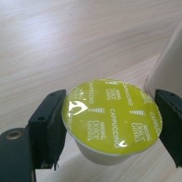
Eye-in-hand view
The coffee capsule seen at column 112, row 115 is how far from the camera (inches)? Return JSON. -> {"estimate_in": 3.1}
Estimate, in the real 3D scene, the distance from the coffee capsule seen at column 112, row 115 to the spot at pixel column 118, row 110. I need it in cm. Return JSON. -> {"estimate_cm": 0.4}
